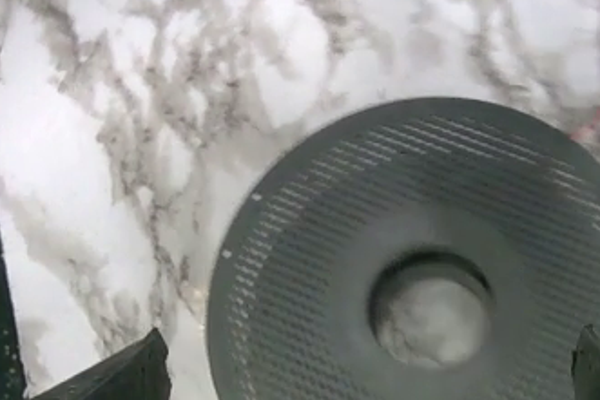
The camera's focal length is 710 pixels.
Projected onto the approach axis, the distance from the fingertips to the perforated disc at column 463, row 187 comes to 0.152 meters.
The side-to-side move that centers the gripper on the perforated disc at column 463, row 187 is 0.036 meters to the right.
